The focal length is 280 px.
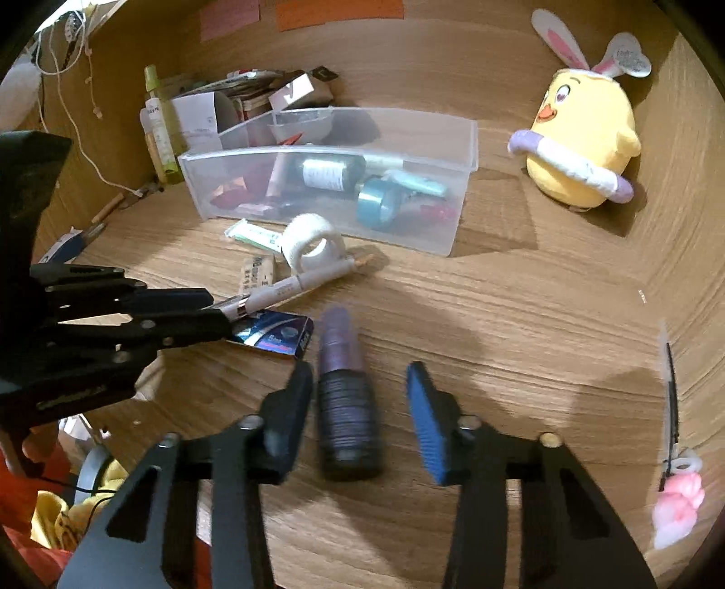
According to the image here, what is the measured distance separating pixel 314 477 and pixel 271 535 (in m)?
0.036

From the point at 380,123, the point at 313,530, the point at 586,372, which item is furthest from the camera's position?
the point at 380,123

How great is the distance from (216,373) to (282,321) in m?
0.050

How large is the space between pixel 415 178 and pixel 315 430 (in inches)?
5.97

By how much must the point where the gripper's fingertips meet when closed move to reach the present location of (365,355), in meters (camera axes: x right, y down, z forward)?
(0.003, -0.007, 0.019)

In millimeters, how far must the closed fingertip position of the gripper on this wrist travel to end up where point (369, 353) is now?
22

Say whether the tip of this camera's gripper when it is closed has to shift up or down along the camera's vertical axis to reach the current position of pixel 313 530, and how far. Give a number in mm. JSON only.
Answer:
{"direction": "down", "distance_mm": 61}

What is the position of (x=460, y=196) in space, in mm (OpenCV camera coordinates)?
(63, -64, 157)

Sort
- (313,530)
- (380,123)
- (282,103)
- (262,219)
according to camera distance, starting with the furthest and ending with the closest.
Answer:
(282,103)
(380,123)
(262,219)
(313,530)

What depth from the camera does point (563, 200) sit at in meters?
0.239

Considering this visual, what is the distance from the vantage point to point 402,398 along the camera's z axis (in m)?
0.130

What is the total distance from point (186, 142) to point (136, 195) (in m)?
0.142

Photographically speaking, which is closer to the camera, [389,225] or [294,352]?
[294,352]

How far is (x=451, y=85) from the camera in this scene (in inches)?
11.63

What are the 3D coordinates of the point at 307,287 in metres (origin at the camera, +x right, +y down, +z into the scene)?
(-0.030, -0.008, 0.164)

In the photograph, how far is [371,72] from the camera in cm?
31.5

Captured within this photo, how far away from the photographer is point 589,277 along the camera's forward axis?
0.579 feet

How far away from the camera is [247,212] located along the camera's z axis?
23.8 centimetres

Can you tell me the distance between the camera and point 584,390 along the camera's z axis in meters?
0.118

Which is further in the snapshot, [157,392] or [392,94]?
[392,94]

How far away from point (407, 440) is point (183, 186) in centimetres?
44.1

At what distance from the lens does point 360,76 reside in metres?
0.326

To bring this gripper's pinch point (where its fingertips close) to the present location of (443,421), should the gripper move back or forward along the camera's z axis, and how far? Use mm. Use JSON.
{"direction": "back", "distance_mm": 50}

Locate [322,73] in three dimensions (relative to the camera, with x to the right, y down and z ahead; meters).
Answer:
(-0.052, -0.339, 0.312)

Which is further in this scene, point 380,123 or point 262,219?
point 380,123

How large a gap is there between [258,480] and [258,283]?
0.133m

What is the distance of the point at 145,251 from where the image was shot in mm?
237
